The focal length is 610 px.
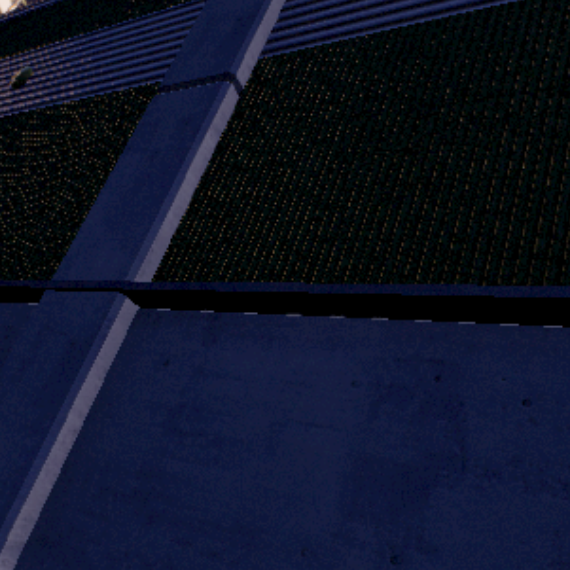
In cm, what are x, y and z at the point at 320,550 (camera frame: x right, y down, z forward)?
(19, 143, 311)

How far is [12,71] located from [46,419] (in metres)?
7.01

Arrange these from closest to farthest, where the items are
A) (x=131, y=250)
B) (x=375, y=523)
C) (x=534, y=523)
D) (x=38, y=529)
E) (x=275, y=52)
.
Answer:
(x=534, y=523), (x=375, y=523), (x=38, y=529), (x=131, y=250), (x=275, y=52)

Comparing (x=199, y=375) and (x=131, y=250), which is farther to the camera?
(x=131, y=250)

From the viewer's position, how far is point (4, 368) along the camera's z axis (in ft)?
16.0

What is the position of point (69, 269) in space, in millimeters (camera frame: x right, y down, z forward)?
(-1903, -106, 5307)

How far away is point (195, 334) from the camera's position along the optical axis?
14.7 feet

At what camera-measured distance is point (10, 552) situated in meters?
3.85

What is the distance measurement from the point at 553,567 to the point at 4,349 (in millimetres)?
4713

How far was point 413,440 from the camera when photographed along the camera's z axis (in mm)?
3288

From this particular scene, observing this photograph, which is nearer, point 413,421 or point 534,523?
point 534,523

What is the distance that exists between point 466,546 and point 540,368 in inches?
40.6

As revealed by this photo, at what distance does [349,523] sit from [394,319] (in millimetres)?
1316

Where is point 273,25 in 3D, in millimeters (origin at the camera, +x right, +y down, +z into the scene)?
(-134, -2637, 6705)

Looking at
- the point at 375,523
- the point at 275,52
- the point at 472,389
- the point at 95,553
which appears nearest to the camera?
the point at 375,523

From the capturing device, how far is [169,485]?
12.3 ft

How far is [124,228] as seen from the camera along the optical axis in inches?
209

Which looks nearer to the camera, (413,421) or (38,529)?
(413,421)

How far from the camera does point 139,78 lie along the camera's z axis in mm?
7388

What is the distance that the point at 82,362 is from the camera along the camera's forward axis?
4.50 metres

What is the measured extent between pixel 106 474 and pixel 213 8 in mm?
5288

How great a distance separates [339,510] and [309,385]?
847 mm

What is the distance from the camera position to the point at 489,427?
3166 millimetres
